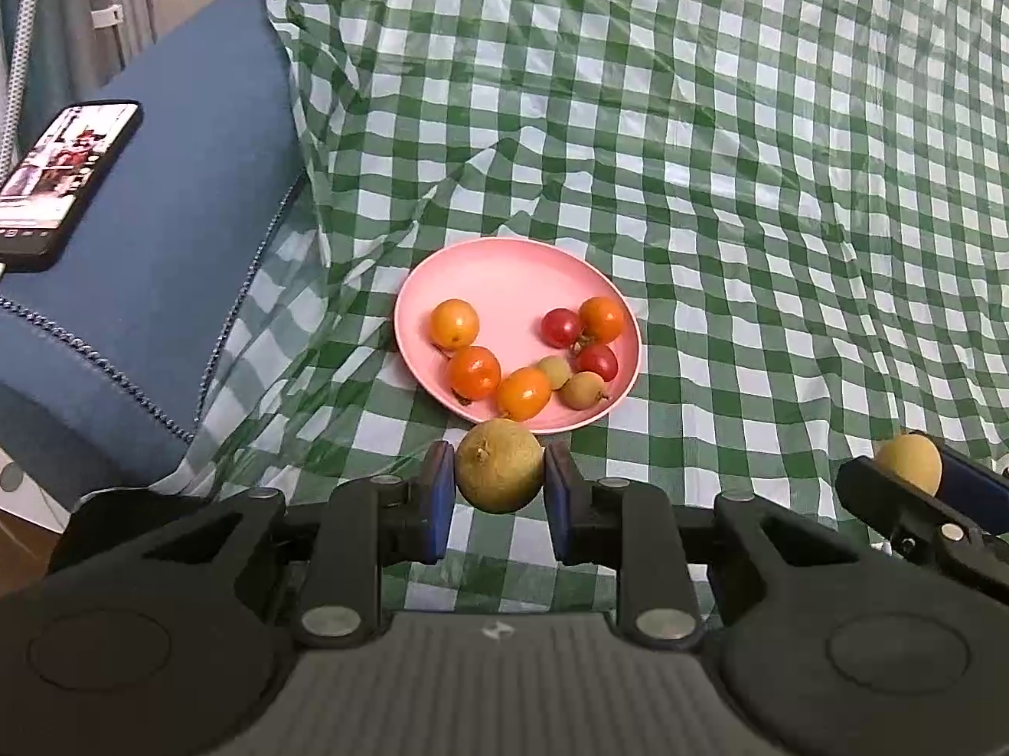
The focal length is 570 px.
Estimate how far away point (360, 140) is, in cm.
57.7
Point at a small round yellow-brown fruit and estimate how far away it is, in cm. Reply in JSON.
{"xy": [497, 454], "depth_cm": 12.7}
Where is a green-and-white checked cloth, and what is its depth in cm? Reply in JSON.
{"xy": [842, 167], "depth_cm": 65.8}
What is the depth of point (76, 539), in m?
0.24
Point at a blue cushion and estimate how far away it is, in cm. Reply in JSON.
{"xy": [93, 353], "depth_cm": 24.2}
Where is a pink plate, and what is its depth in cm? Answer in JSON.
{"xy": [514, 281], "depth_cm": 50.1}
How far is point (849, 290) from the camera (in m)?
0.59
